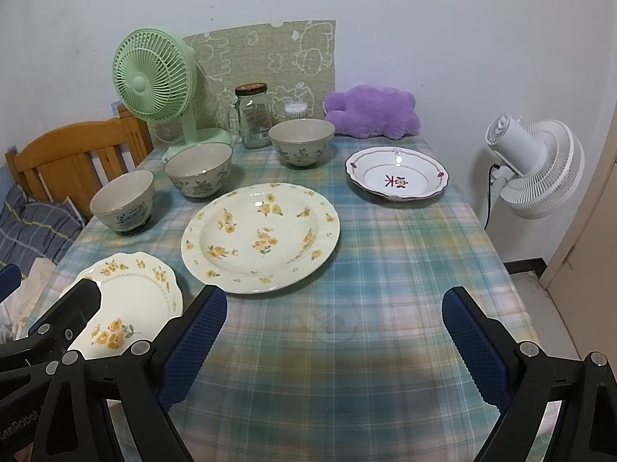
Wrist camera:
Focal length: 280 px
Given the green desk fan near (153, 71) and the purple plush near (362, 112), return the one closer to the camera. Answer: green desk fan
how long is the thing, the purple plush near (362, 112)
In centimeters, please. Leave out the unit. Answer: 21.5
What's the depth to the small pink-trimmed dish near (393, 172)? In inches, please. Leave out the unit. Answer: 19.9
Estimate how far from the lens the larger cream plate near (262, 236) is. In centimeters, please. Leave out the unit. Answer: 37.4
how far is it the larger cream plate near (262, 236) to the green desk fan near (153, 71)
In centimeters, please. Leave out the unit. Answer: 38.3
